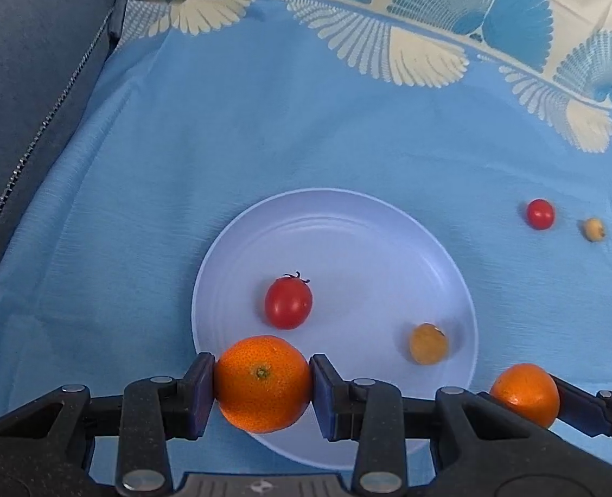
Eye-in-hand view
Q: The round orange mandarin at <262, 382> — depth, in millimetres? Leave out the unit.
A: 125
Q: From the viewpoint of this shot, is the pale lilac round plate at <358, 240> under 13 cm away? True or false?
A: false
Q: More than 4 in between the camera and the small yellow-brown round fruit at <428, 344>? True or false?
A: true
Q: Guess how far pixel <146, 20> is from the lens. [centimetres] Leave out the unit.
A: 40.0
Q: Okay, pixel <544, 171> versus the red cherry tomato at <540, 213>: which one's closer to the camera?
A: red cherry tomato at <540, 213>
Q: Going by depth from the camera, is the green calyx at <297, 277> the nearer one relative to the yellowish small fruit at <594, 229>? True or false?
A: true
